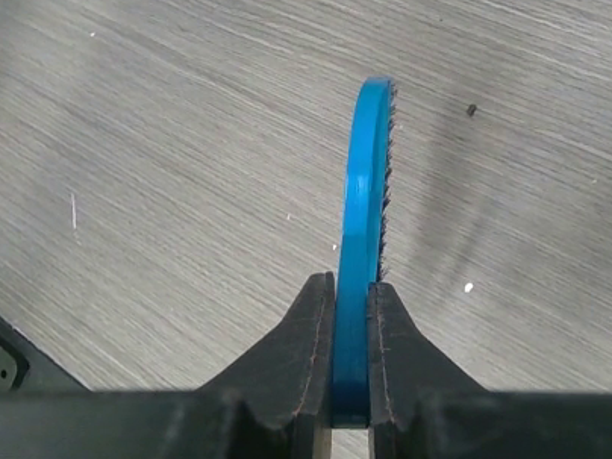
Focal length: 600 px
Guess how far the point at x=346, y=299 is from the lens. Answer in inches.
5.3 in

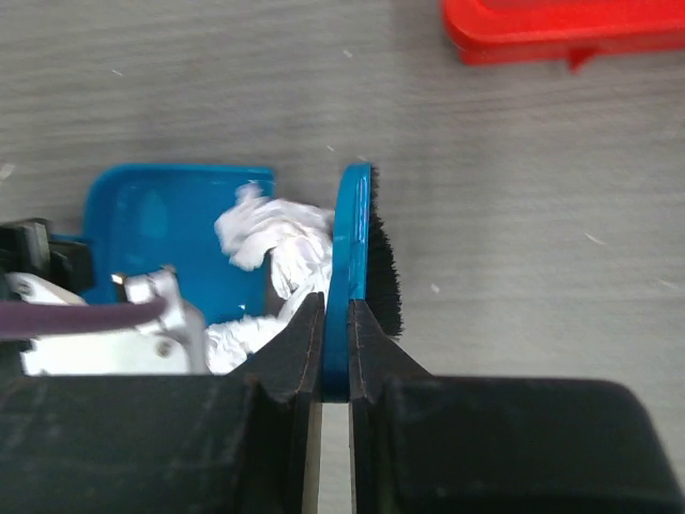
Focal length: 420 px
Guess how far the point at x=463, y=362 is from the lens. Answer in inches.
10.1 in

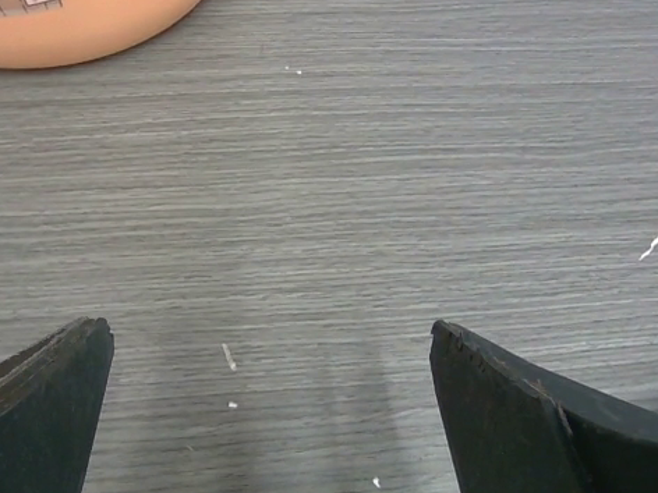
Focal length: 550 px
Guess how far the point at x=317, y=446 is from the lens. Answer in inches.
7.2 in

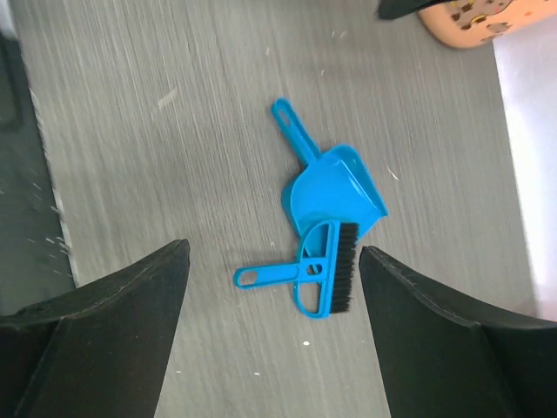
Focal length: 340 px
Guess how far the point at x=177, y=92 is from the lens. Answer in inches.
12.0 in

